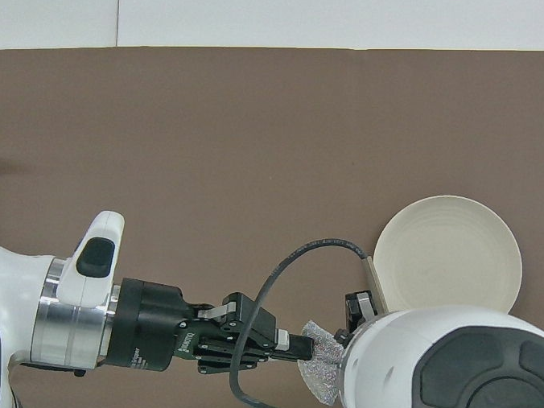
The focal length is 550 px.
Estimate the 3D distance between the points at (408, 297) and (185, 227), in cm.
36.8
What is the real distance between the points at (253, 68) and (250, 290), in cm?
36.2
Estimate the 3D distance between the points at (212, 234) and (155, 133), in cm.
18.9
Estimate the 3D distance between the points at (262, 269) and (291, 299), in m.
0.066
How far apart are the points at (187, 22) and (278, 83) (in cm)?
18.7
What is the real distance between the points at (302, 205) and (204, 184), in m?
0.160
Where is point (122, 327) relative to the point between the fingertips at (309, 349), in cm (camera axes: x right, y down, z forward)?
-14.1, -2.9, -9.1
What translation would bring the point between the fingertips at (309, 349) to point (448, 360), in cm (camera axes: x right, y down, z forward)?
7.3, -3.5, -32.3
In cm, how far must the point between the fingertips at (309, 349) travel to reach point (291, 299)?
33.3
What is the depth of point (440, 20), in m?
0.911
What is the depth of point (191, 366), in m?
0.846
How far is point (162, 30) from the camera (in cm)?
90.6
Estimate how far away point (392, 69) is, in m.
0.893
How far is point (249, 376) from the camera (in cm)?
84.3
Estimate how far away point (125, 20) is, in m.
0.907
